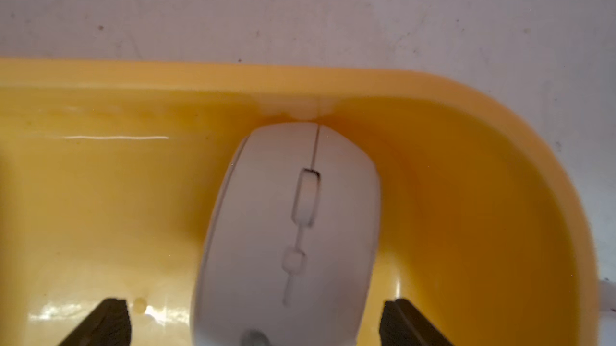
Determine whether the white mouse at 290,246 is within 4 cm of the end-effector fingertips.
yes

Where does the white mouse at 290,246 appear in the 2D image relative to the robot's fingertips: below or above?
above

